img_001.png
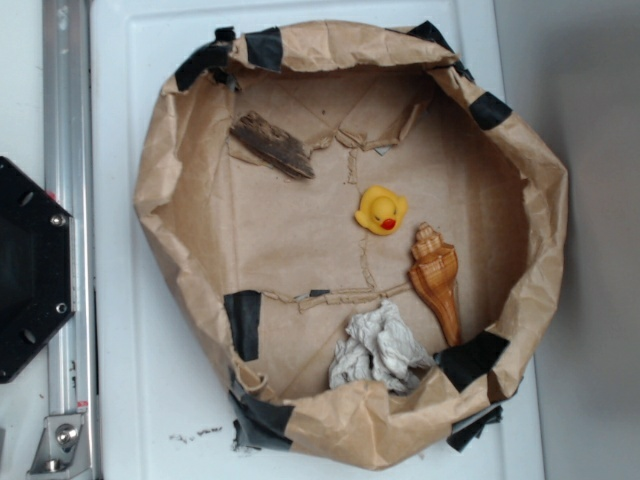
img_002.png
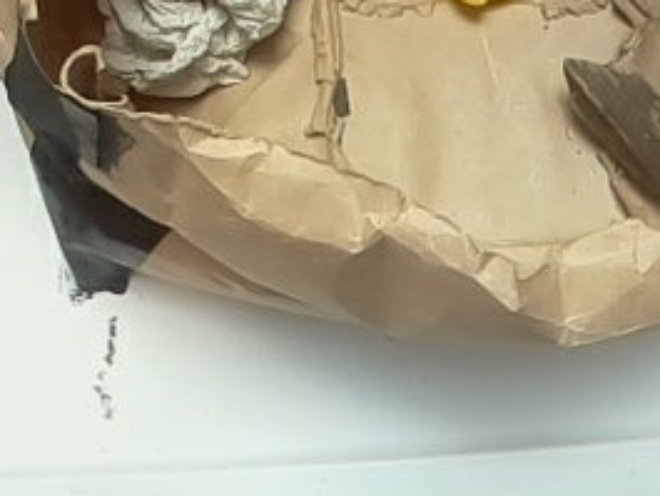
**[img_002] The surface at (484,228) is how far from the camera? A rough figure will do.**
It's about 11 inches away.

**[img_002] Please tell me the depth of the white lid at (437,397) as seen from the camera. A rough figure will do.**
Around 12 inches.

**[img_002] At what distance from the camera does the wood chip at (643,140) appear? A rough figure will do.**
Roughly 11 inches.

